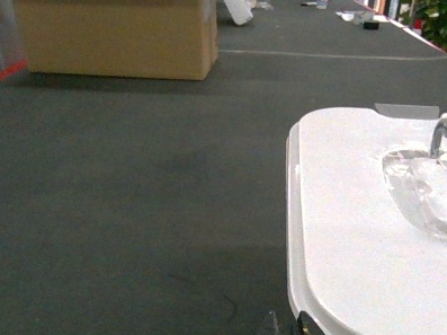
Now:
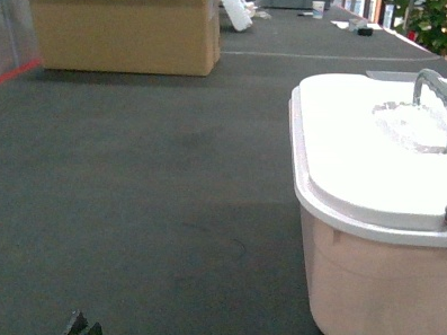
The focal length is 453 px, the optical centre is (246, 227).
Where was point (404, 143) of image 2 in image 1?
[423, 220]
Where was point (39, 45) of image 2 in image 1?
[25, 48]
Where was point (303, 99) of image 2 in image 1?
[302, 150]
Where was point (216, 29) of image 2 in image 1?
[213, 29]
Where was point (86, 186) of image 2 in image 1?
[63, 224]
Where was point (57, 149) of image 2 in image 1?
[36, 174]
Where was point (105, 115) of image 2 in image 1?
[90, 130]
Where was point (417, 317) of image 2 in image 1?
out of view
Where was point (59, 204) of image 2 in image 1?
[31, 248]
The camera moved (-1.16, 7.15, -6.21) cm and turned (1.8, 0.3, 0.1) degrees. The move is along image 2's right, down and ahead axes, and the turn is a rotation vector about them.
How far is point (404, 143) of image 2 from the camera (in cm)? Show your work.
Match in image 1: (423, 220)
Lens distortion: small
Corrected for the turn = (423, 220) rotated by (-1.8, -0.3, -0.1) degrees = (420, 234)
Parallax in y = 234 - 143 = 91 px
Pixels from centre = 234 - 227 = 7 px
Depth = (focal length * move down - pixels from centre * move ahead) / parallax = (453 * 7.15 - 7 * (-6.21)) / 91 = (3238.95 - (-43.47)) / 91 = 3282.42 / 91 = 36.1 cm
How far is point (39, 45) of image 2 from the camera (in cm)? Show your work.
Match in image 1: (25, 48)
Lens distortion: small
Corrected for the turn = (25, 48) rotated by (-1.8, -0.3, -0.1) degrees = (24, 64)
Parallax in y = 64 - 45 = 19 px
Pixels from centre = 64 - 227 = -163 px
Depth = (focal length * move down - pixels from centre * move ahead) / parallax = (453 * 7.15 - (-163) * (-6.21)) / 19 = (3238.95 - 1012.23) / 19 = 2226.72 / 19 = 117.2 cm
